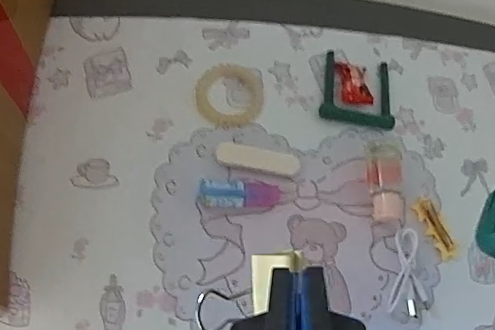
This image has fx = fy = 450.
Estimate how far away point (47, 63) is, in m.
0.319
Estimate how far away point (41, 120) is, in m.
0.303
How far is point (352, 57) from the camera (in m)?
0.375
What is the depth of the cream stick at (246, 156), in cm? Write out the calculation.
True span ~ 6.3 cm
Opposite edges: (215, 151), (300, 167)
Span in pixels = sqrt((300 - 215)**2 + (167 - 151)**2) = 86 px
Distance = focal length * true span / span in pixels = 450 * 6.3 / 86 = 33.0 cm
